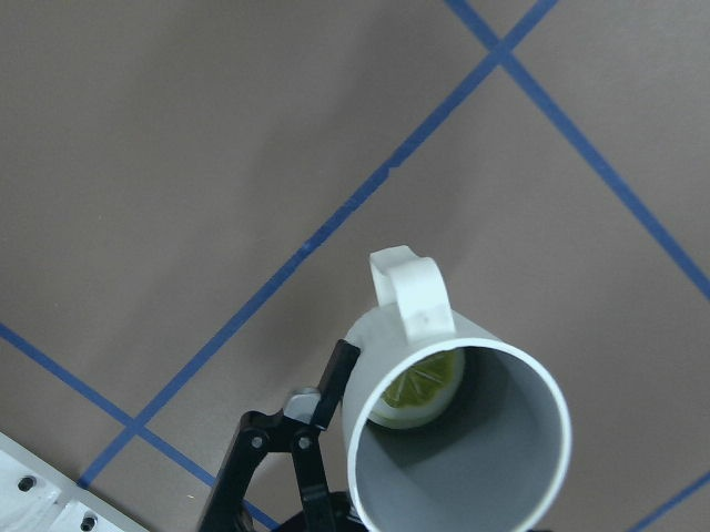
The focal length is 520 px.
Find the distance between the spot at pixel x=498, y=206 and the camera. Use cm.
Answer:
approx. 40.2 centimetres
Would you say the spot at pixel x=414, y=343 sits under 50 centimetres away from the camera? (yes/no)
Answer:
yes
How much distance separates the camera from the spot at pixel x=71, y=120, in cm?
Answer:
approx. 36.6 centimetres
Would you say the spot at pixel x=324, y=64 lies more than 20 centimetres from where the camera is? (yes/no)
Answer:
yes
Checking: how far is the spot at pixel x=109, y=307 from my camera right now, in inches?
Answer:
approx. 16.1 inches
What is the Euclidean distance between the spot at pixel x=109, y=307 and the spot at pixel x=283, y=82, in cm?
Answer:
approx. 22.2 centimetres
